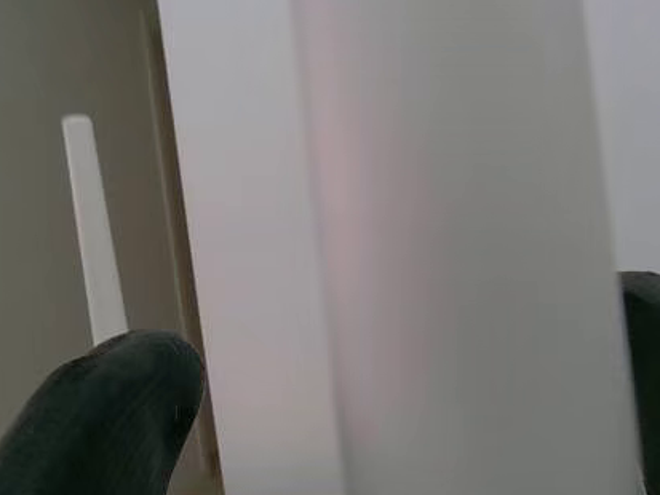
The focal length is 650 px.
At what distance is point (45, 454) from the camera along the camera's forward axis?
6.2 cm

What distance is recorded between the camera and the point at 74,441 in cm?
6.4

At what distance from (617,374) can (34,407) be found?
0.066 m

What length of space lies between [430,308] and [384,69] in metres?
0.027

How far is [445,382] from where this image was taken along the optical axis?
0.070 m

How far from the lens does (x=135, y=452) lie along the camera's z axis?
7.4cm

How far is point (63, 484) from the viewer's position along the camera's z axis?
0.061 meters

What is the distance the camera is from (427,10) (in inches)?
2.88

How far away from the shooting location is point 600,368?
0.248 ft

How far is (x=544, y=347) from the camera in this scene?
71mm

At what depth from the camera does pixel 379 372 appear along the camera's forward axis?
0.078m

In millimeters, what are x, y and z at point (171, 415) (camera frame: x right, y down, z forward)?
(-21, 22, 85)

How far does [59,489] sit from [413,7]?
0.202ft

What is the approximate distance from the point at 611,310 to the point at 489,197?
2.0cm

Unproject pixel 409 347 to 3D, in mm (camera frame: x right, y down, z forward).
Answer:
(9, 11, 71)

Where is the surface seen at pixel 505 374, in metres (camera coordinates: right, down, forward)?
(0.019, 0.014, 0.070)
